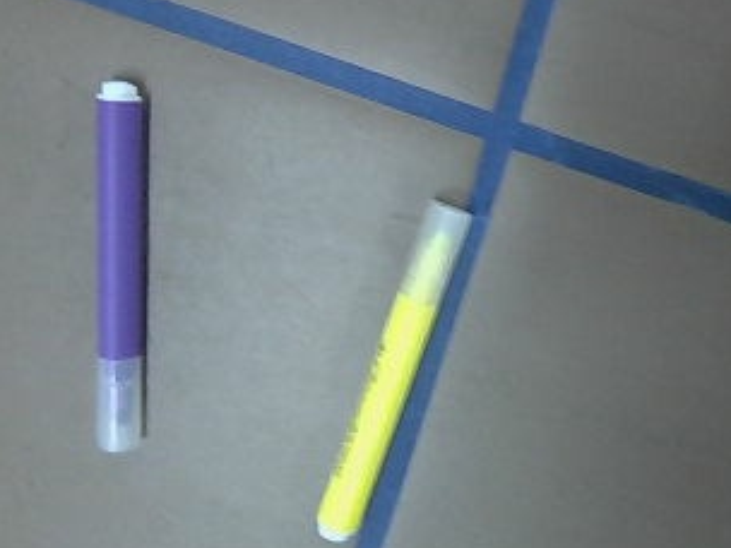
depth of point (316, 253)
About 37.3 cm.

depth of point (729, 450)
About 36.9 cm.

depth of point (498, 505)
About 38.3 cm.

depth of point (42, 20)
About 36.9 cm.

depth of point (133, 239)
About 37.8 cm.

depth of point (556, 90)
About 35.1 cm.

